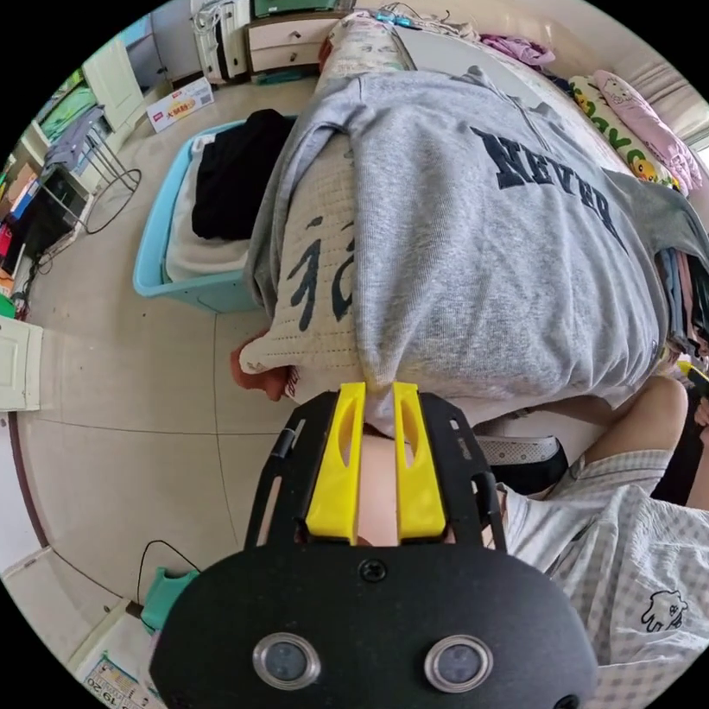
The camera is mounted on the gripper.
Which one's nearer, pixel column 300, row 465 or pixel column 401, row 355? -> pixel column 300, row 465
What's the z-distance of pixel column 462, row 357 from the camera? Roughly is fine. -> 16cm
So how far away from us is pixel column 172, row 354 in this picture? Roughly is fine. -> 62cm
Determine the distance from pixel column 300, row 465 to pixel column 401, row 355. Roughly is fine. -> 10cm
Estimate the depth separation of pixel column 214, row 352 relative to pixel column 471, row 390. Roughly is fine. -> 45cm
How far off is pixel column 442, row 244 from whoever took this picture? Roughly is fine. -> 16cm
